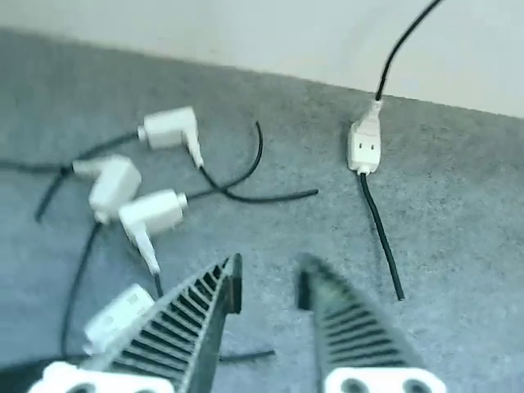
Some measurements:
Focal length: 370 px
Which should a helper touch first if told to work through the objects from right to left in this photo, the white socket block located at (157, 210) or the plug located at (364, 133)? the plug
Suppose the white socket block located at (157, 210) is rotated so it points at the plug located at (364, 133). Does it then point left or right in the camera's view? right
